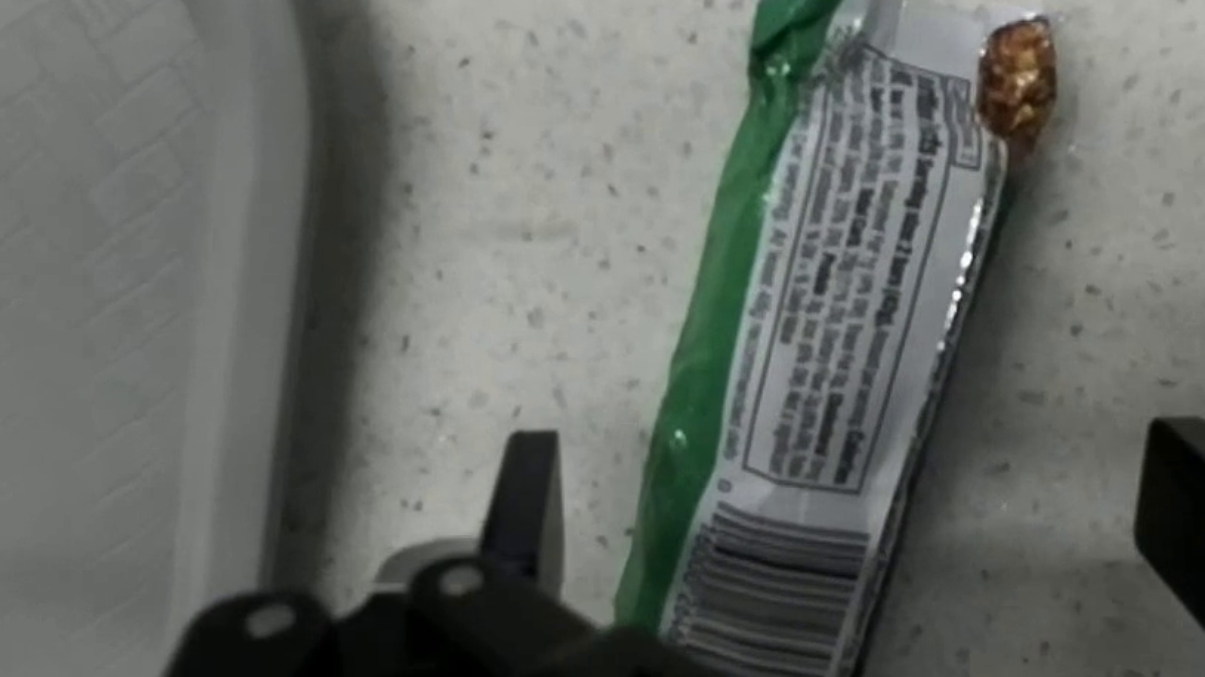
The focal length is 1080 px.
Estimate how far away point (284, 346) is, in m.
0.164
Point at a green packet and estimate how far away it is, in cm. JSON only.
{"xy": [865, 167], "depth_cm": 15.1}
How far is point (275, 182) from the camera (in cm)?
15.8
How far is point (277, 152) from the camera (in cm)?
15.7
